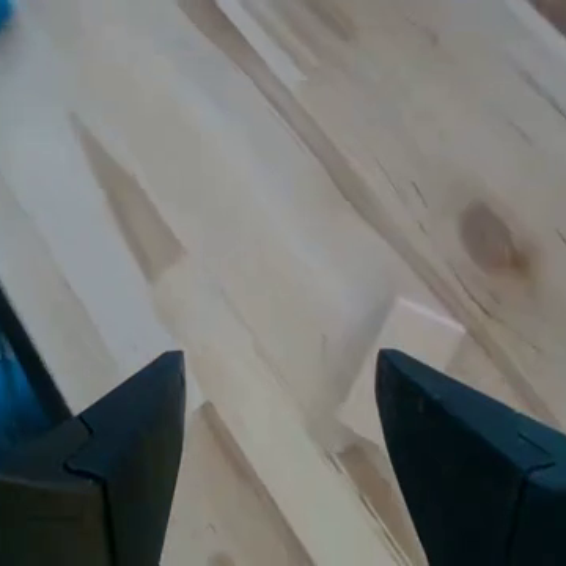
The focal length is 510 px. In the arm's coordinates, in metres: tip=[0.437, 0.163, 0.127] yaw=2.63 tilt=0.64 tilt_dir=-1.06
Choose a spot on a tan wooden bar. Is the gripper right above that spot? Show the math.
Tan wooden bar: at (420, 332)
Spot straight below the gripper: (417, 319)
Gap right in the image ≈ 0.001 m
Gap up in the image ≈ -0.005 m
Image right, in the arm's axes = (cos(yaw), sin(yaw)) = (cos(2.63), sin(2.63)) = (-0.872, 0.490)
Image up, in the arm's axes = (-sin(yaw), cos(yaw)) = (-0.490, -0.872)
Move = gap right · image right + gap up · image up = 0.001 · (-0.872, 0.490) + (-0.005) · (-0.490, -0.872) = (0.002, 0.005) m
Target = tip + move = (0.437, 0.163) + (0.002, 0.005) = (0.439, 0.168) m
Distance to move = √(0.002² + 0.005²) = 0.005 m
Lined up (within 0.02 m)? 0.005 < 0.02, so yes
